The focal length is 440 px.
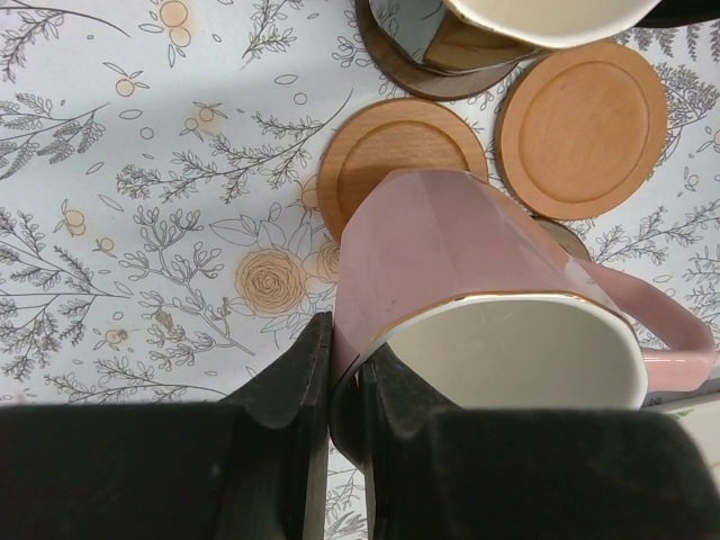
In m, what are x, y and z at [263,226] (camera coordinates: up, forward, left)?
(0.026, 0.238, 0.047)

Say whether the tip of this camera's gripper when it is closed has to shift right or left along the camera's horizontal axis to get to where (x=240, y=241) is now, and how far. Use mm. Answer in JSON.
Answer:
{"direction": "left", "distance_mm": 59}

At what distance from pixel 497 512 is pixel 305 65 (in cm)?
22.3

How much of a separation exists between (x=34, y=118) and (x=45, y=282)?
0.09m

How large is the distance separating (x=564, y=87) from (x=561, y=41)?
5.08 inches

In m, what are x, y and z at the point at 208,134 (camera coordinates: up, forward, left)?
(0.071, 0.223, 0.072)

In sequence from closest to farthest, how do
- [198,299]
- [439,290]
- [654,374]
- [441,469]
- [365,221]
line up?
[441,469]
[439,290]
[654,374]
[365,221]
[198,299]

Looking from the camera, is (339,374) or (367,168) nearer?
(339,374)

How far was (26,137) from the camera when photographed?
218 mm

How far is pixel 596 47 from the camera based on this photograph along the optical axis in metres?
0.21

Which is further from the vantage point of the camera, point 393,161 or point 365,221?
point 393,161

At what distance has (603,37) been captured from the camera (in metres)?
0.11

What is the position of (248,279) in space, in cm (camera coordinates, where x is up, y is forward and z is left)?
(-0.3, 24.7, 5.8)

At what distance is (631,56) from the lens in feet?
0.71

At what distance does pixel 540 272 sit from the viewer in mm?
106

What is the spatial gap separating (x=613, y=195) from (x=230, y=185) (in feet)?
0.68

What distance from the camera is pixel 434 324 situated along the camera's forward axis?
15.8cm

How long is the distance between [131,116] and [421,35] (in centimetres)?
14.6

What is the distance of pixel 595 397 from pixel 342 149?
15.7cm

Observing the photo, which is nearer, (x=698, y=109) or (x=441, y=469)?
(x=441, y=469)

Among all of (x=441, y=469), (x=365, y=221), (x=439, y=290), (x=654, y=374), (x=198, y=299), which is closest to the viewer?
(x=441, y=469)

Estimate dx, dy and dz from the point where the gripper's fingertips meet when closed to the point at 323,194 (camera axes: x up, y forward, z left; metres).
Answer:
(0.060, 0.082, 0.013)

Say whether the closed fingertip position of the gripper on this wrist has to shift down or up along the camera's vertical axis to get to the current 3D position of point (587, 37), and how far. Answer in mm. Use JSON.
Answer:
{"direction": "up", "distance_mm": 77}

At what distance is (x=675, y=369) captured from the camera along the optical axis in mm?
127

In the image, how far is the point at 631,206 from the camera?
0.811ft

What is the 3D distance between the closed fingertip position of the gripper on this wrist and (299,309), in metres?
0.11

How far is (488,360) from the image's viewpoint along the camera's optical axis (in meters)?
0.15
